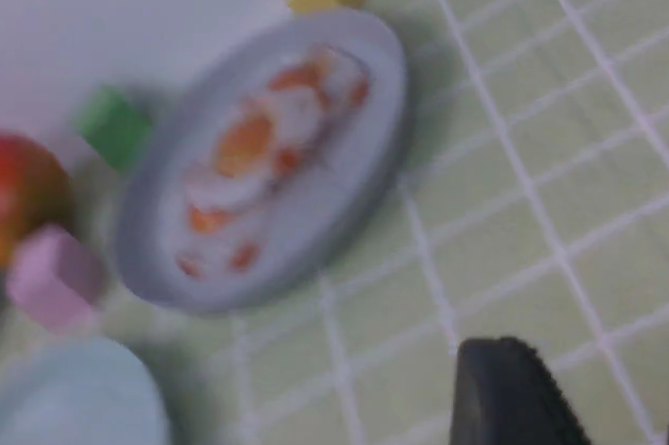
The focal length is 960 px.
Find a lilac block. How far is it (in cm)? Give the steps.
Position in the image: (53, 286)
Opposite edges: (16, 247), (93, 311)
Apparent size = √((93 - 16)² + (311 - 247)²) = 100 px
True size ≈ 5.8 cm
Depth = focal length × true size / apparent size = 960 × 5.8 / 100 = 55.7 cm
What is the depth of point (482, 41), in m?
0.450
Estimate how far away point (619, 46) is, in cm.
39.2
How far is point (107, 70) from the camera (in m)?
0.618
